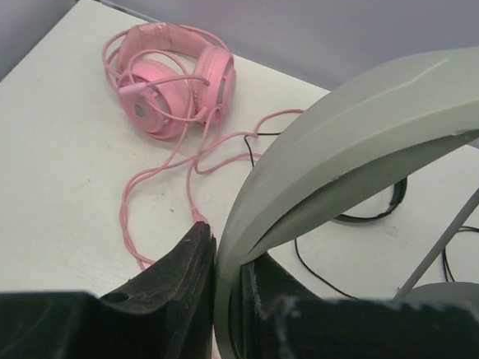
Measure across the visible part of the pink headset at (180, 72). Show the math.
Real size ≈ 15.3 cm
Opposite edges: (117, 93), (232, 56)
Size in pixels = √((232 - 117)² + (93 - 56)²) = 121 px
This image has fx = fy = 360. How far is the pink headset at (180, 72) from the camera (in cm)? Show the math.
Depth = focal length × real size / size in pixels = 360 × 15.3 / 121 = 45.5 cm
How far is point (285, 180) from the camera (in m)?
0.091
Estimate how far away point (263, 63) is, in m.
0.609
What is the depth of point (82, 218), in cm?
43.7
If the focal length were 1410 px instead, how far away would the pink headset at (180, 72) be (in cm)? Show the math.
Depth = focal length × real size / size in pixels = 1410 × 15.3 / 121 = 178.3 cm
